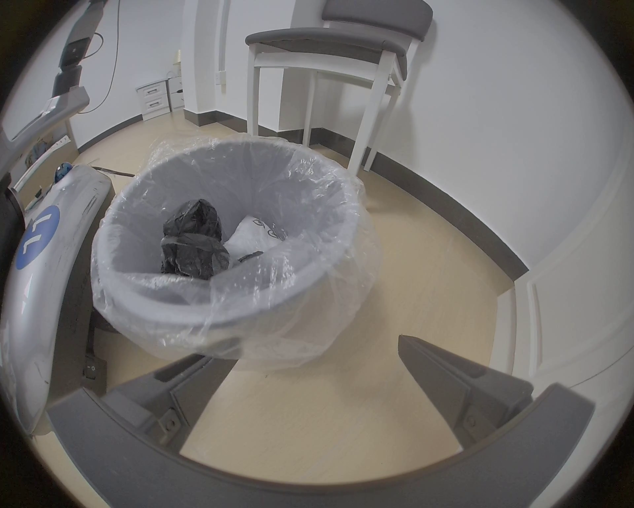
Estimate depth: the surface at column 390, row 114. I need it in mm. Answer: 512
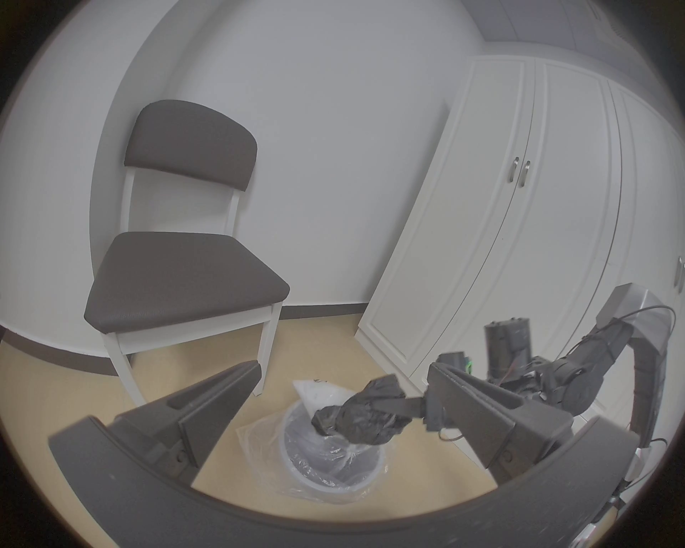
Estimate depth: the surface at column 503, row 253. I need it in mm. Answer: 512
